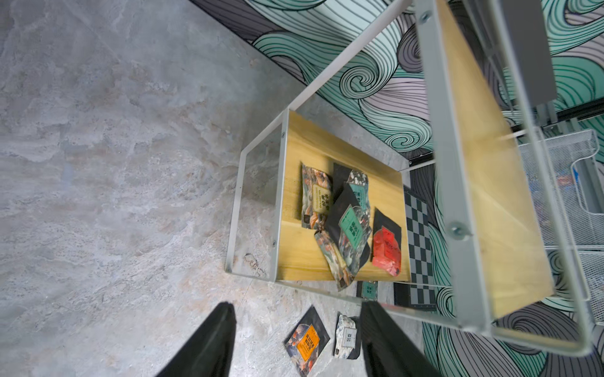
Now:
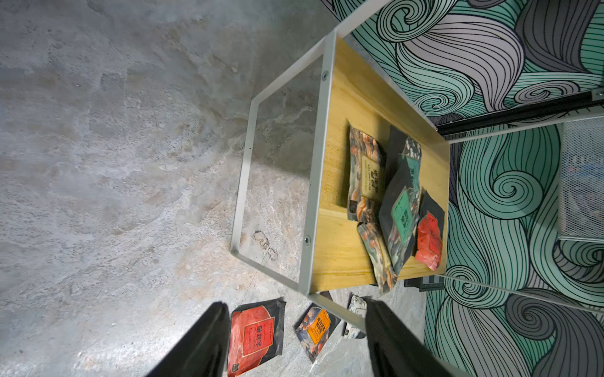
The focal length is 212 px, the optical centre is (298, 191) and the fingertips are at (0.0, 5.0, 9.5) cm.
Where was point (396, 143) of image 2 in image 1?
[341, 175]
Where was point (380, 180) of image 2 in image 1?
[330, 201]
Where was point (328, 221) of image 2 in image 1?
[289, 230]
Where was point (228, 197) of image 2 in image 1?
[223, 226]
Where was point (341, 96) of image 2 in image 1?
[295, 146]
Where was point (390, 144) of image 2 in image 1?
[336, 175]
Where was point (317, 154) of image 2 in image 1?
[279, 185]
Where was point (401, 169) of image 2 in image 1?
[345, 192]
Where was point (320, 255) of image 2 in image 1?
[283, 253]
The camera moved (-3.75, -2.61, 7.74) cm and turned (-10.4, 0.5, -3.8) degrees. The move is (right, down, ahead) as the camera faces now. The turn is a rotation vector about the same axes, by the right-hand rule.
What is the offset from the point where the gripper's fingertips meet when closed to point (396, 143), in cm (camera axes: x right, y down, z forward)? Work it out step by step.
Same point in image 1: (341, 175)
Lens distortion: small
With the camera's turn undone = (341, 175) rotated by (10.4, -0.5, 3.8) degrees = (343, 138)
Shift in x = 343 - 396 = -53 px
Pixels from centre = 343 - 298 = 45 px
Depth = (focal length * move right - pixels from centre * move ahead) / shift = (212 * (-3.75) - 45 * 7.74) / (-53) = (-795 - 348.3) / (-53) = -1143.3 / (-53) = 21.6 cm
Right of the camera ~ 10.0 cm
Down from the camera ~ -4.6 cm
From the fingertips = (right, down, depth) - fingertips = (10.0, -4.6, 21.6) - (0.0, 5.0, 9.5) = (10.0, -9.6, 12.1) cm
If I closed now, would that point be between the fingertips? no
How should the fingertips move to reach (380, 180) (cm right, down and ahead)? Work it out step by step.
Same point in image 1: (330, 201)
Lens distortion: small
With the camera's turn undone = (330, 201) rotated by (10.4, -0.5, 3.8) degrees = (329, 164)
Shift in x = 329 - 380 = -51 px
Pixels from centre = 329 - 298 = 31 px
Depth = (focal length * move right - pixels from centre * move ahead) / shift = (212 * (-3.75) - 31 * 7.74) / (-51) = (-795 - 239.94) / (-51) = -1034.94 / (-51) = 20.3 cm
Right of the camera = (x - centre x) * depth / focal length = (380 - 298) * 20.3 / 212 = 7.9 cm
Down from the camera = (y - centre y) * depth / focal length = (180 - 191) * 20.3 / 212 = -1.1 cm
From the fingertips = (right, down, depth) - fingertips = (7.9, -1.1, 20.3) - (0.0, 5.0, 9.5) = (7.9, -6.1, 10.8) cm
If I closed now, would that point be between the fingertips? no
